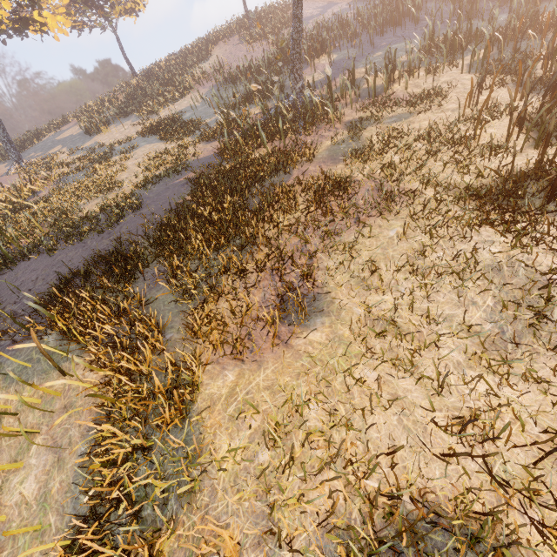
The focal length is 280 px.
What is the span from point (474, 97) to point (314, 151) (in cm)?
489

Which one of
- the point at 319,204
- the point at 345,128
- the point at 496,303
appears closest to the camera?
the point at 496,303

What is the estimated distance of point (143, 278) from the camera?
6.80 metres

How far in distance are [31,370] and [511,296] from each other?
8.80 metres

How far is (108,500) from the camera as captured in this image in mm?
3816

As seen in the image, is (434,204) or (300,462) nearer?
(300,462)

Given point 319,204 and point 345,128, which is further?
point 345,128

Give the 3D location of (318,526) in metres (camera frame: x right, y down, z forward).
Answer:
(0.38, 2.37, 2.66)

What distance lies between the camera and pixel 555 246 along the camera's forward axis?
460 centimetres

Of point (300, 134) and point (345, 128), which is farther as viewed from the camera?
point (300, 134)

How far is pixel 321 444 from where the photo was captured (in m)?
3.25

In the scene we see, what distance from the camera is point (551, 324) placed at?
12.8 feet

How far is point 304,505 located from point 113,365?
3.95 m

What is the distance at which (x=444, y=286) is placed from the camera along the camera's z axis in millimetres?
4727

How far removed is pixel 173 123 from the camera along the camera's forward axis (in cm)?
1728

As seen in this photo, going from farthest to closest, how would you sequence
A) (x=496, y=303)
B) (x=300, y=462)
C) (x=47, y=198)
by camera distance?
(x=47, y=198) → (x=496, y=303) → (x=300, y=462)

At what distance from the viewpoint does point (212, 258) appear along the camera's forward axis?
6242 millimetres

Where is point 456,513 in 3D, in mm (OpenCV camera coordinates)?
(1746, 2301, 2732)

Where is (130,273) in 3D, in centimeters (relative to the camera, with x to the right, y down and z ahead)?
(-374, -12, 701)

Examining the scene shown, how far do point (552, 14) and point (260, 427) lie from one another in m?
18.5

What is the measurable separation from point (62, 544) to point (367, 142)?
11099 mm

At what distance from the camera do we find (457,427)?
127 inches

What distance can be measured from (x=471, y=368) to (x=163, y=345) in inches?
196
